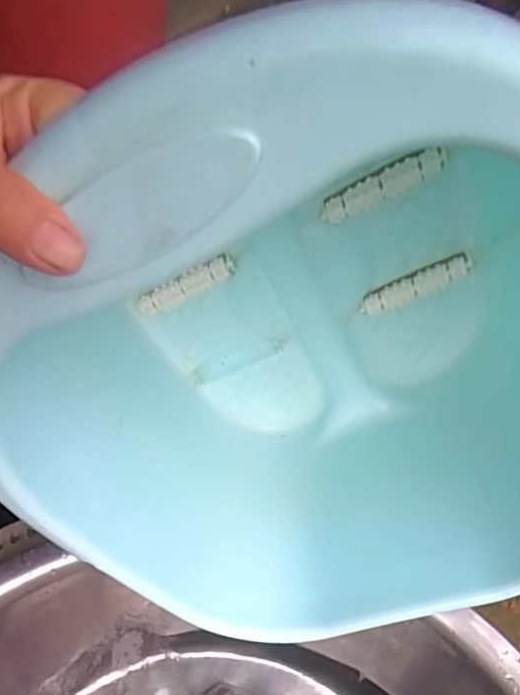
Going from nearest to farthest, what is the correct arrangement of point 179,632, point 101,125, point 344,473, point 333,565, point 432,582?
point 101,125
point 432,582
point 333,565
point 344,473
point 179,632

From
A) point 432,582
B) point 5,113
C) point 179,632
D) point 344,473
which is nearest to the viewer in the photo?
point 5,113

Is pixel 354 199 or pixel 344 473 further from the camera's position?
pixel 344 473

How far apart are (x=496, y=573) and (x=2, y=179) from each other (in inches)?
14.38

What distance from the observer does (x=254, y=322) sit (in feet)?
1.632

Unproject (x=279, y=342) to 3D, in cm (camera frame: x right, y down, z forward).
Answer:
(1.7, 0.1, 50.9)

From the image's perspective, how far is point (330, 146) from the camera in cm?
19.5

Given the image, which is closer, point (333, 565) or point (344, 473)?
point (333, 565)

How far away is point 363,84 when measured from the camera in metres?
0.188

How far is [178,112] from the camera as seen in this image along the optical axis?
0.193 meters

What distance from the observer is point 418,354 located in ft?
1.640

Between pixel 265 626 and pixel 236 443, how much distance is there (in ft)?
0.599

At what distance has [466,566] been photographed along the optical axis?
0.386m

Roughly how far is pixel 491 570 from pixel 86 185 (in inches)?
13.61

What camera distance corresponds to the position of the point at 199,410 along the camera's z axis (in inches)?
20.91

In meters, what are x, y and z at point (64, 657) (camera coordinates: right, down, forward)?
(-0.204, 0.318, 0.518)

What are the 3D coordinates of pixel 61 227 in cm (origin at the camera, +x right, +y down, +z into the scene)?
(-6.6, -3.6, 20.0)

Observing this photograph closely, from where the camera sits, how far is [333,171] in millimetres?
202

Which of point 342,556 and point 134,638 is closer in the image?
point 342,556

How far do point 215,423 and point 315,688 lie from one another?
11.89 inches

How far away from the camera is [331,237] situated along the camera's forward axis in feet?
1.479

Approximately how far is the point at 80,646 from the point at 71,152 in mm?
500

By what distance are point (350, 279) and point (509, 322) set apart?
0.431 ft
